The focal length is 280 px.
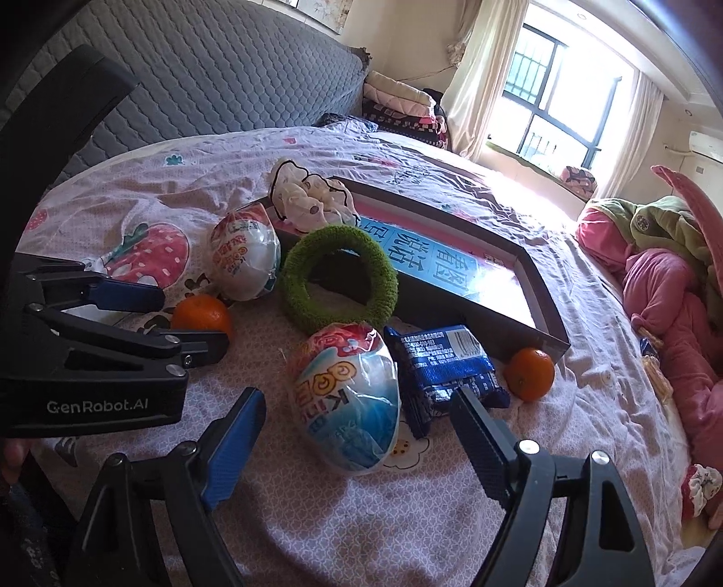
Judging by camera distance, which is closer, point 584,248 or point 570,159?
point 584,248

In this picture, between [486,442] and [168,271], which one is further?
[168,271]

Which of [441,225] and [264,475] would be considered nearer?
[264,475]

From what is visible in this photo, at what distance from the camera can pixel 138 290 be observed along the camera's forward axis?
0.441ft

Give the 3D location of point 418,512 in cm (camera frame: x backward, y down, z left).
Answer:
(-10.6, 9.3, -2.8)

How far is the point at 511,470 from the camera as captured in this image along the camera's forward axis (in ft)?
0.207

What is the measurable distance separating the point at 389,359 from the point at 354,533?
0.080 m

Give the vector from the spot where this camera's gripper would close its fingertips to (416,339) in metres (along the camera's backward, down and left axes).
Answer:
(-0.029, -0.023, -0.032)

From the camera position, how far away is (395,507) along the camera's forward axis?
0.345 ft

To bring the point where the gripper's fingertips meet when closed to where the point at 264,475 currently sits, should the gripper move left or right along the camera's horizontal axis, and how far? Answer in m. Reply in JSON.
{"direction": "left", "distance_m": 0.042}

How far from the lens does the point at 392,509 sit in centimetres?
10.4

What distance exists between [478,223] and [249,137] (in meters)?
0.588

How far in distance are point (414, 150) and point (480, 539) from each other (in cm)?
107.0

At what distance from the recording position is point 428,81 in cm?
189.6

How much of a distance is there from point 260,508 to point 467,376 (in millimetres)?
122

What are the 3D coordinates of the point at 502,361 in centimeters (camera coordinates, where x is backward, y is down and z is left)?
(-19.5, 3.5, -11.3)

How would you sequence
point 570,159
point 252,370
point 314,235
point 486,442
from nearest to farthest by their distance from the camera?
1. point 486,442
2. point 252,370
3. point 314,235
4. point 570,159

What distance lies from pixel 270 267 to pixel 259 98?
1.004m

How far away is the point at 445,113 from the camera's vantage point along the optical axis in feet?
6.493

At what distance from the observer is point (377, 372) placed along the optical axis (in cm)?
11.0

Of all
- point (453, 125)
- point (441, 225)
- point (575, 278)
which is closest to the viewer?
point (441, 225)

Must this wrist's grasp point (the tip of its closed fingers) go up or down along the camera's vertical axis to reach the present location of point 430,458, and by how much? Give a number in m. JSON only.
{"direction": "down", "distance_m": 0.040}

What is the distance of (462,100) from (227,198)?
8.648ft

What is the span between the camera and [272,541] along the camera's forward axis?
0.250 feet

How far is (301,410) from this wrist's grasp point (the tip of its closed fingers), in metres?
0.033

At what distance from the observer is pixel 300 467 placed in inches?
4.40

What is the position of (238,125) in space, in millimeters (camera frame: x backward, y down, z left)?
(-713, -647, 409)
